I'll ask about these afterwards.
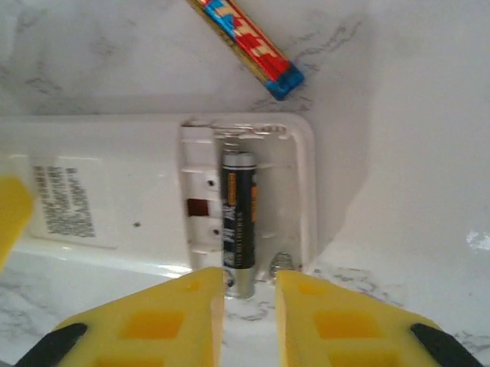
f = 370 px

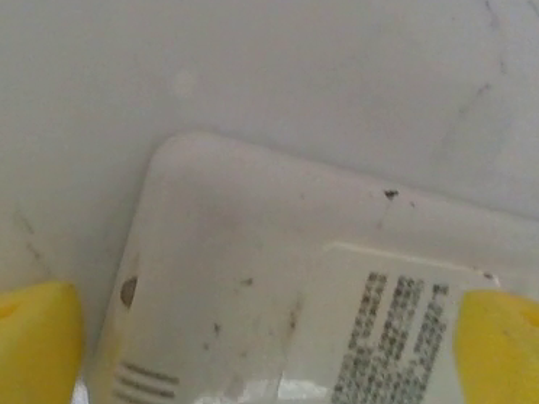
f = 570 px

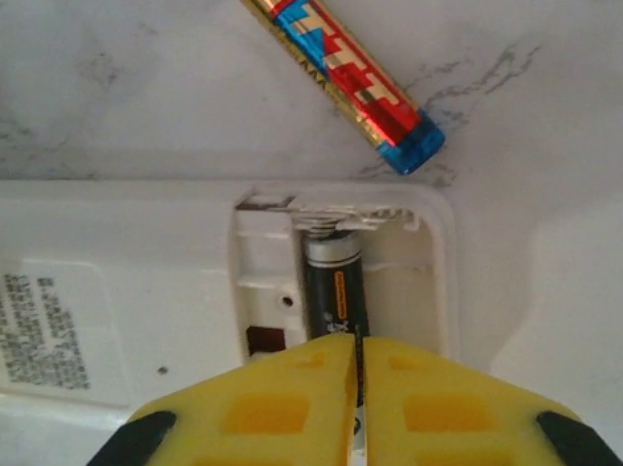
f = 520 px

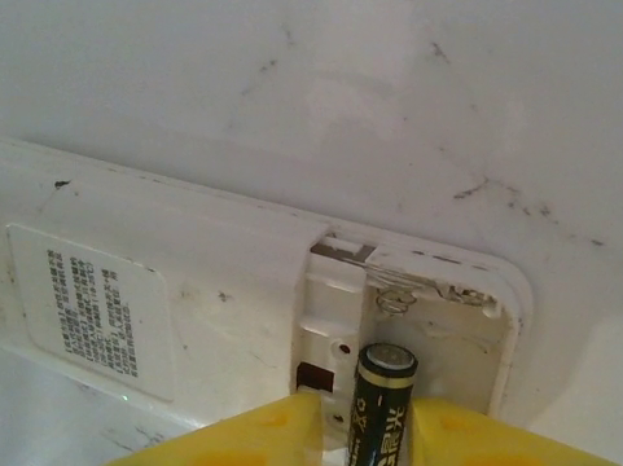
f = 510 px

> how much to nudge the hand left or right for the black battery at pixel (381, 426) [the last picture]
3 millimeters right
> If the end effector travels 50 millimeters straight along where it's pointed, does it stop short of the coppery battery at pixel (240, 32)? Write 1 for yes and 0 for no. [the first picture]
0
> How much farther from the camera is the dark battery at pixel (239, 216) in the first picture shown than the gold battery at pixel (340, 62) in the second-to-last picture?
25 millimeters
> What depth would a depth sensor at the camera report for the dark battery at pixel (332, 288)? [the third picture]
approx. 87 millimeters
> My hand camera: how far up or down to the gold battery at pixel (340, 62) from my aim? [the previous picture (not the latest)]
51 millimeters up
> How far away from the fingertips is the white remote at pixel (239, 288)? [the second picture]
approx. 12 millimeters
